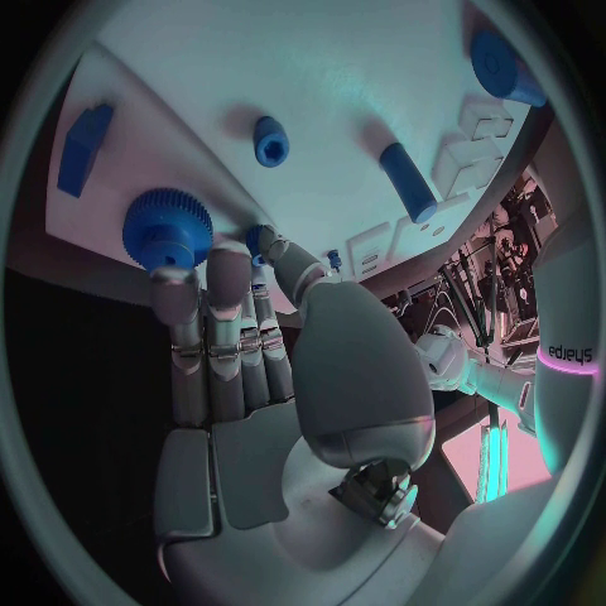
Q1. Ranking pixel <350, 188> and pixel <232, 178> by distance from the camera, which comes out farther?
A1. I think pixel <350, 188>.

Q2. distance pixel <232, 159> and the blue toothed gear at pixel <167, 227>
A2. Straight line: 5.0 centimeters.

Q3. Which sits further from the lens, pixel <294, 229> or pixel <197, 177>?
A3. Pixel <294, 229>, by depth.

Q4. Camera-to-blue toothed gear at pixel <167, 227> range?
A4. The camera is 7.6 centimeters from the blue toothed gear at pixel <167, 227>.

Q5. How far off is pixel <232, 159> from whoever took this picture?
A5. The depth is 6.3 centimeters.

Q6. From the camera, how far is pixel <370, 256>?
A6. Depth: 21.8 centimeters.

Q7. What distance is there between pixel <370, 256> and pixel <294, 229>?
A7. Somewhere around 13.3 centimeters.

